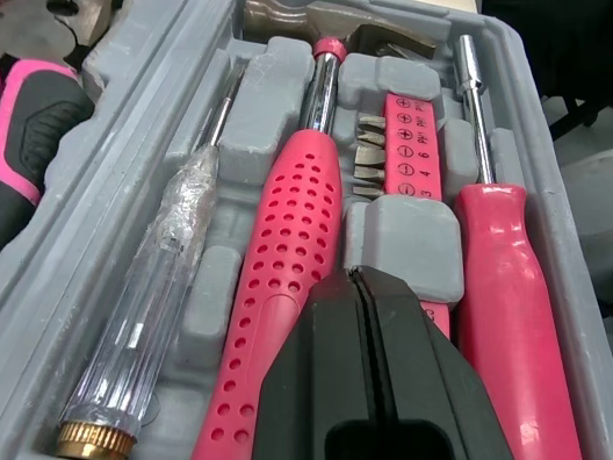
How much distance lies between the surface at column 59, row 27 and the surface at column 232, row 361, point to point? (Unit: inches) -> 4.8in
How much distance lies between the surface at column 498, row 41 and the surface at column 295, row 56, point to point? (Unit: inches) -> 3.5in
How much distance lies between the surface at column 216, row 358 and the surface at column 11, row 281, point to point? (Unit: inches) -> 1.7in
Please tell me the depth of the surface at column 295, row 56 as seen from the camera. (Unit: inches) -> 6.1in
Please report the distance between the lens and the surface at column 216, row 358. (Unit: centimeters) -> 9.4cm
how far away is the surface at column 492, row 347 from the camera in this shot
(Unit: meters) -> 0.096m
